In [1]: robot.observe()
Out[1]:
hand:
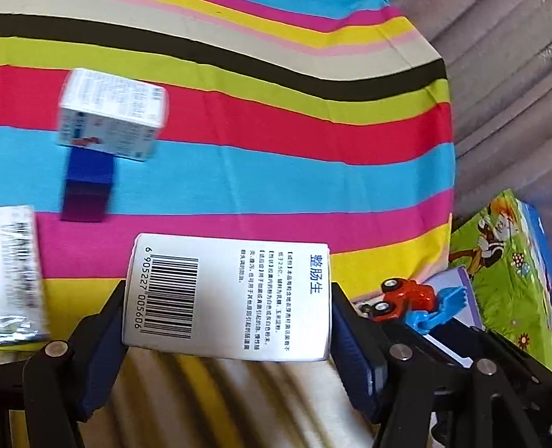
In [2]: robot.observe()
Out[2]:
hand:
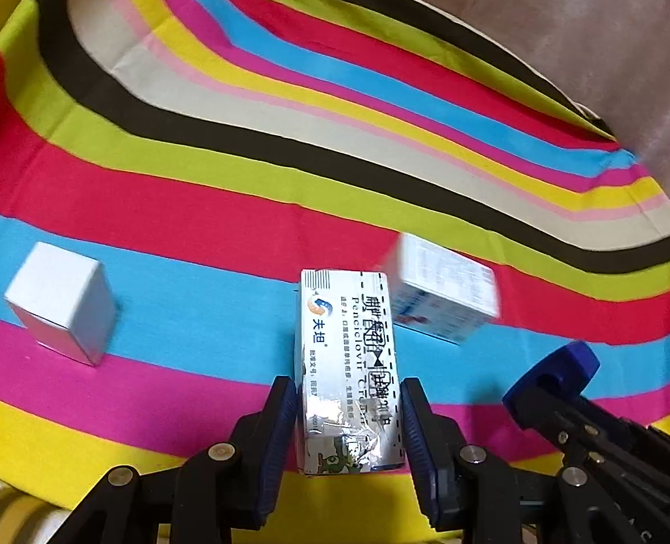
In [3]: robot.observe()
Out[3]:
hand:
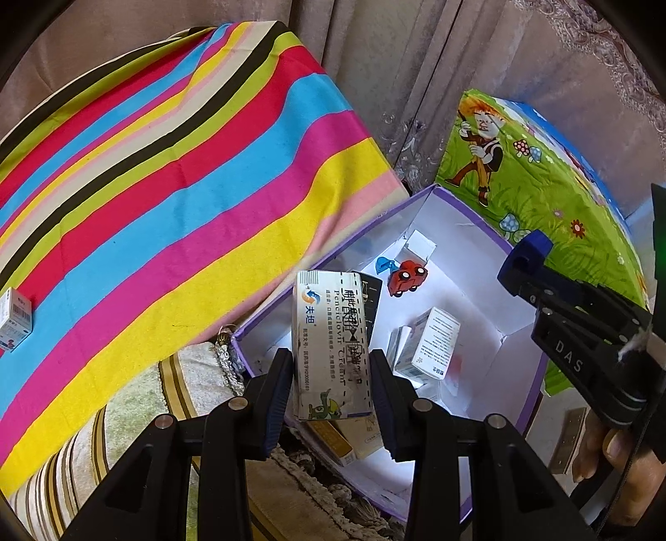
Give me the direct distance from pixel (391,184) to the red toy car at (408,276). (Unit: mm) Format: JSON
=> {"answer_mm": 112}
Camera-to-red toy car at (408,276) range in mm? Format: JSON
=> {"answer_mm": 305}
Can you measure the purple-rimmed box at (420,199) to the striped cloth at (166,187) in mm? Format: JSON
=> {"answer_mm": 293}
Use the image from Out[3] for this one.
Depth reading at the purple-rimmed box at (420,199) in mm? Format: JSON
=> {"answer_mm": 283}
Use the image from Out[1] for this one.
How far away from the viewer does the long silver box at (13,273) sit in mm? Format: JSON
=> {"answer_mm": 115}
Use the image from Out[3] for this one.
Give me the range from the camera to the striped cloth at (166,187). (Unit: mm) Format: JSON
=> {"answer_mm": 224}
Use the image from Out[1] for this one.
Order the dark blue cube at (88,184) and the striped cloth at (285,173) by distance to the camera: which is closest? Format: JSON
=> {"answer": "dark blue cube"}
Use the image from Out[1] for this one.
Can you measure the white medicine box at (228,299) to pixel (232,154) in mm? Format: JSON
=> {"answer_mm": 191}
